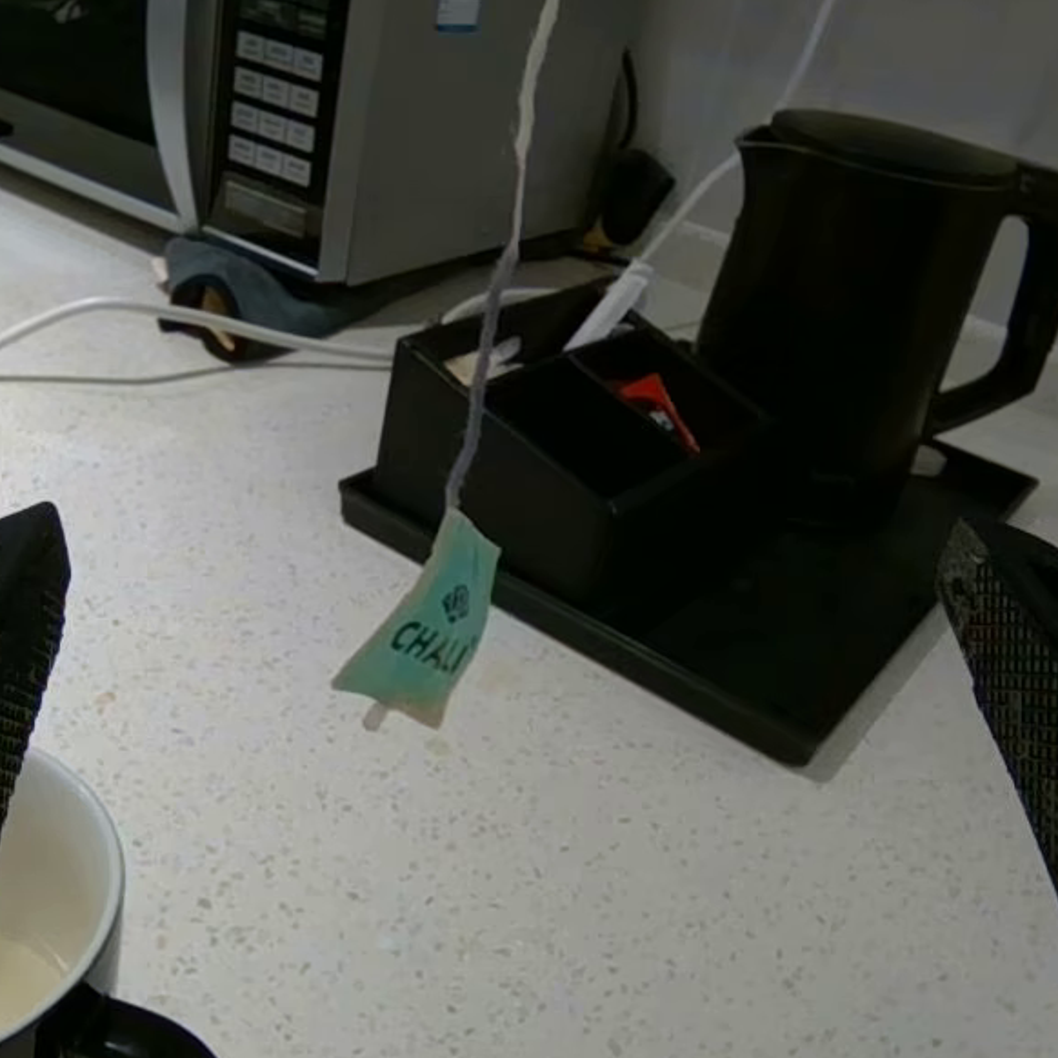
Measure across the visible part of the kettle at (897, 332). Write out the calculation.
True span ≈ 18.0 cm
Endpoints: (711, 294), (1044, 363)
Apparent span = sqrt((1044 - 711)^2 + (363 - 294)^2) = 340 px
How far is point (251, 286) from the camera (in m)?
0.695
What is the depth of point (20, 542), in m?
0.117
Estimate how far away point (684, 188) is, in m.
0.931
